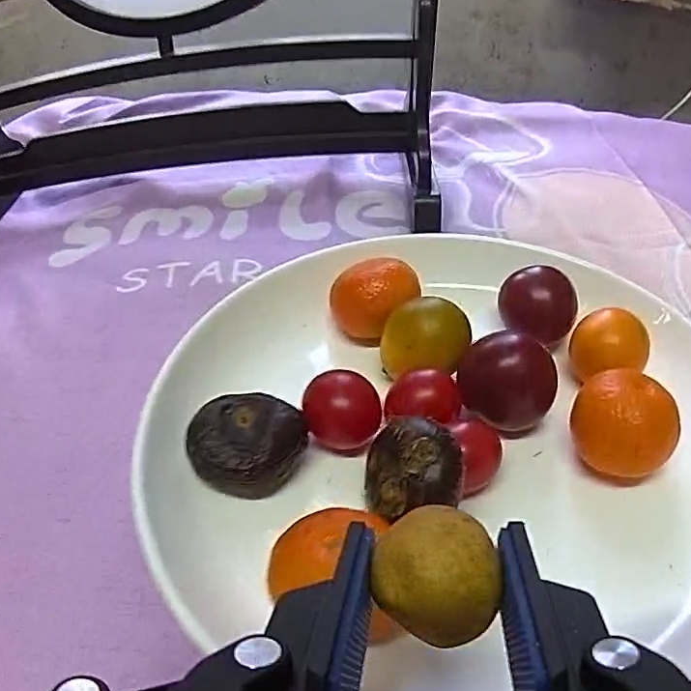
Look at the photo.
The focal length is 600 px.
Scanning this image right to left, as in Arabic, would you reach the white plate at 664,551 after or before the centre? before
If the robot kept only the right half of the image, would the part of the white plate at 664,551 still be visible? yes
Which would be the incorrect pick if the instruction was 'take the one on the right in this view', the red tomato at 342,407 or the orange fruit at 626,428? the red tomato
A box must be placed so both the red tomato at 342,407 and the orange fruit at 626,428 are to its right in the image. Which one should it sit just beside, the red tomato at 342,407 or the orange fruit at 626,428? the red tomato
